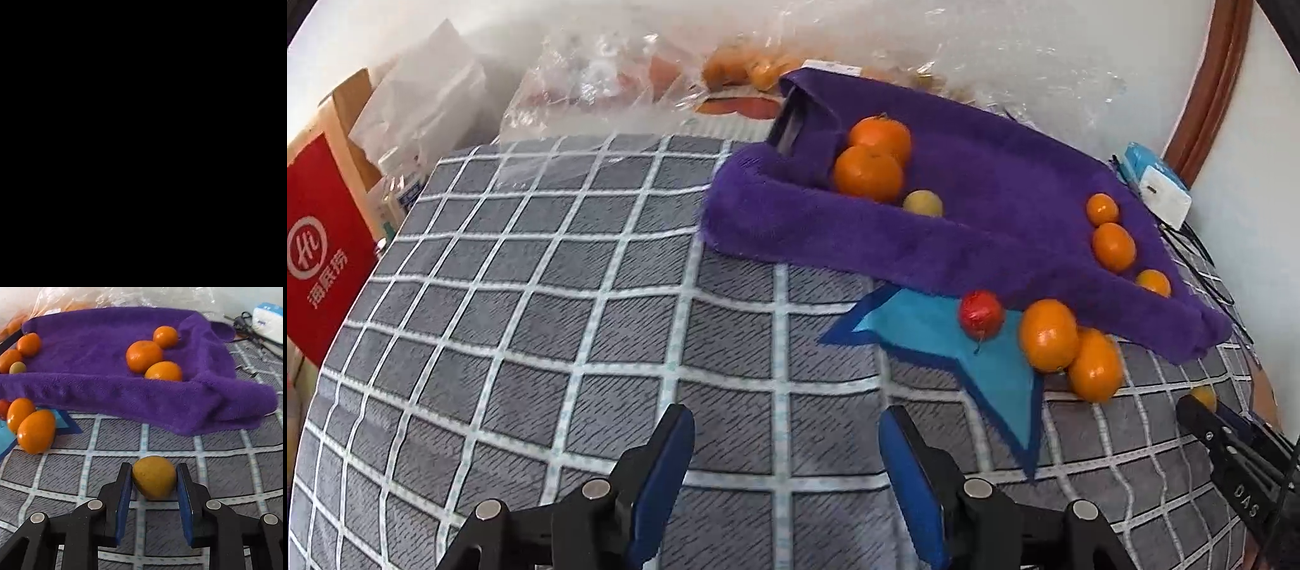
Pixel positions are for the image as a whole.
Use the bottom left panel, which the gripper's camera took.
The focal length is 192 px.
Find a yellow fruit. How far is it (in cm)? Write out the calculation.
Pixel: (154, 481)
Edges: (133, 477), (176, 477)
Size in the image = 176 - 133 = 43 px
Actual size ≈ 2.5 cm
Depth = focal length × actual size / size in the image = 192 × 2.5 / 43 = 11.2 cm
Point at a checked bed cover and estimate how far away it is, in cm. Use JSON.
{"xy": [244, 457], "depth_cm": 13.6}
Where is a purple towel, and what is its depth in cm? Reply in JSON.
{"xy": [94, 385], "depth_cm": 15.1}
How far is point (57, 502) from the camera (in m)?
0.115
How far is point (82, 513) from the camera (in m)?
0.069
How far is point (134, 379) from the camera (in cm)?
14.6
